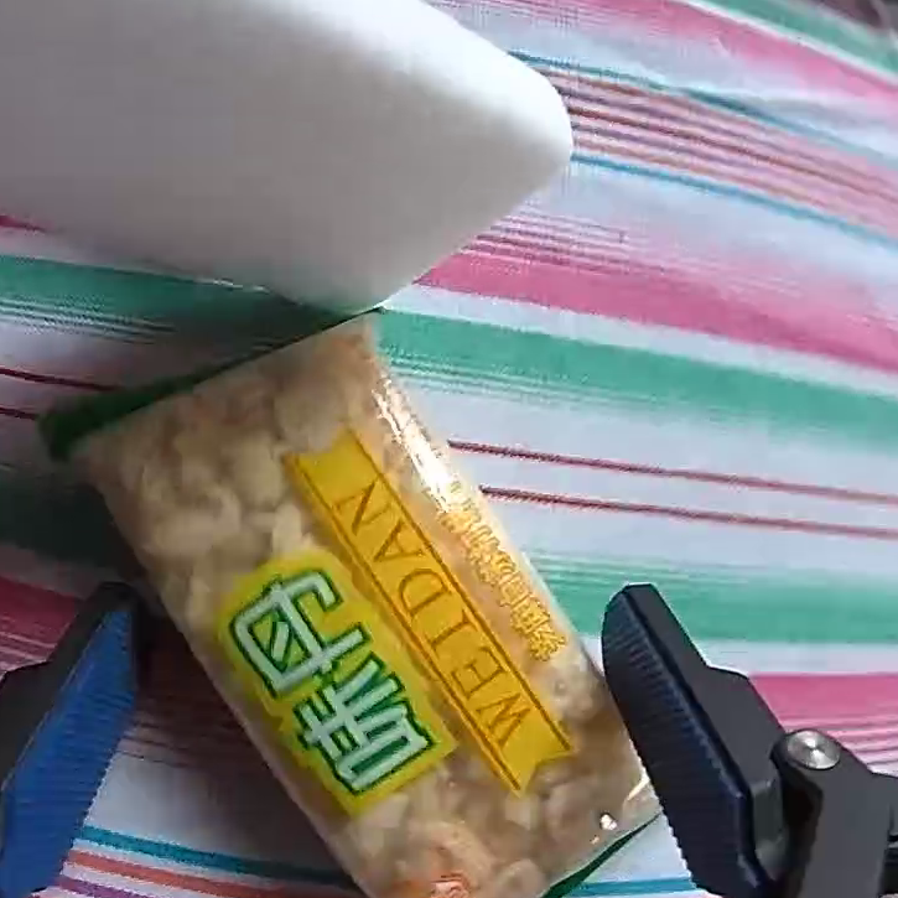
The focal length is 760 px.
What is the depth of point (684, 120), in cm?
17.4
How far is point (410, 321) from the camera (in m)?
0.146
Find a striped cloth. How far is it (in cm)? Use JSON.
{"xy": [883, 335], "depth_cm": 15.6}
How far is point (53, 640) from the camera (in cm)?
11.6
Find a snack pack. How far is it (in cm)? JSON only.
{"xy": [346, 586], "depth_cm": 10.7}
